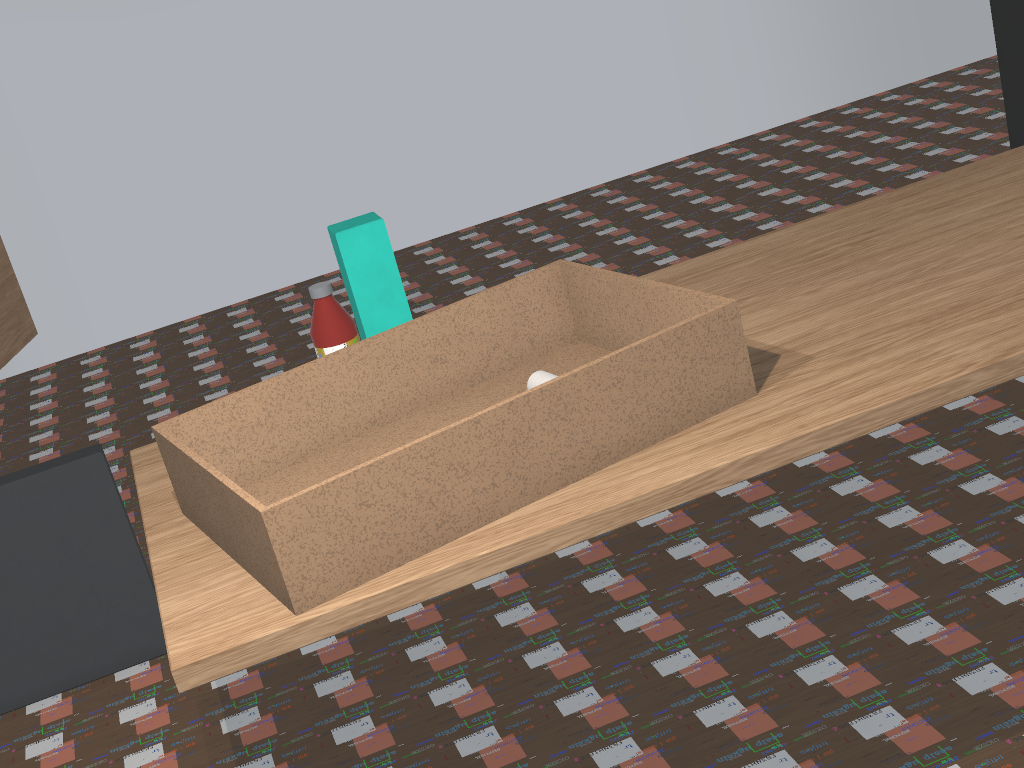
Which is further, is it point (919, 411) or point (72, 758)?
point (72, 758)

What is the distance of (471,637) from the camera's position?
10.334 feet

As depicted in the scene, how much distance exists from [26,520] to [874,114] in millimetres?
4418

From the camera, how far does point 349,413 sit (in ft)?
6.414

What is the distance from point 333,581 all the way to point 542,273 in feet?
2.146

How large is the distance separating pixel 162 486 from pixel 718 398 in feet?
2.457

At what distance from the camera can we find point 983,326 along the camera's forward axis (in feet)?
5.873

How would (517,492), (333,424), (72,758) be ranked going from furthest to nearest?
(72,758)
(333,424)
(517,492)

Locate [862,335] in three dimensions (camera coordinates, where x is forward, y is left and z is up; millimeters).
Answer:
(1861, -431, 60)

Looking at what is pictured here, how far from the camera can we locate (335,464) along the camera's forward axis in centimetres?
189.6

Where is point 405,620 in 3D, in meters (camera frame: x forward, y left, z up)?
(3.293, 0.232, -0.515)

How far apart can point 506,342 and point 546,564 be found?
4.608ft

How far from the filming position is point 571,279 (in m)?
2.049

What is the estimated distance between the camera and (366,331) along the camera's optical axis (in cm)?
379.2

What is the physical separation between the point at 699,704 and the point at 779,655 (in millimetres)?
193

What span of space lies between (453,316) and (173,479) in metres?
0.423

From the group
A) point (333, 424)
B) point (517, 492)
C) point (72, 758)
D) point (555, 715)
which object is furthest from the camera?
point (72, 758)

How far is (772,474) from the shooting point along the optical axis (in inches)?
138.02

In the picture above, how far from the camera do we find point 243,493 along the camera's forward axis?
1556 mm

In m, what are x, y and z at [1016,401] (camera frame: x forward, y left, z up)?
(3.539, -1.181, -0.041)

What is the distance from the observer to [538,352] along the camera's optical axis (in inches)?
81.65

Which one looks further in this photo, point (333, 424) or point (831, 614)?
point (831, 614)
